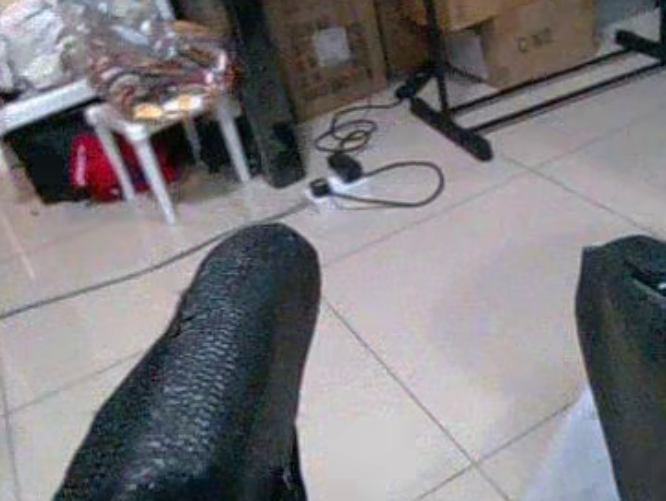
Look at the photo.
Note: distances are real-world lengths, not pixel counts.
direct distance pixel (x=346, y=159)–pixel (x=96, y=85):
0.55 m
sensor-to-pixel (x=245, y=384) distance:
0.07 m
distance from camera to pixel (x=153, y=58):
1.54 m
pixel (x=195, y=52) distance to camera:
1.58 m
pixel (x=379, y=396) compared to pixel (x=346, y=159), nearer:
Pixel (x=379, y=396)
